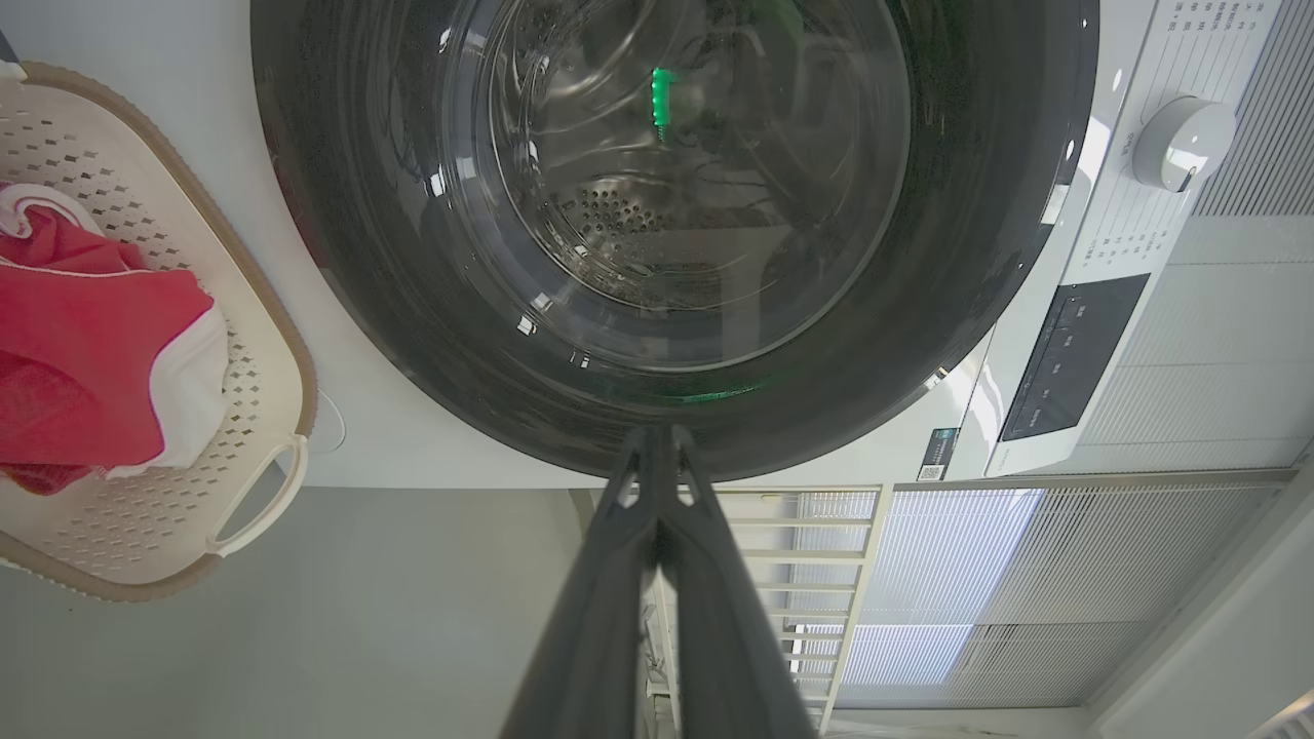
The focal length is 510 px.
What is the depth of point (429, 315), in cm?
36.5
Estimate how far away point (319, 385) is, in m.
0.456
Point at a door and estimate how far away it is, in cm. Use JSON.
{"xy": [390, 338], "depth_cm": 37.2}
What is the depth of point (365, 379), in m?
0.449
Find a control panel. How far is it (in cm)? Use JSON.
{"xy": [1067, 358], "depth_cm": 39.8}
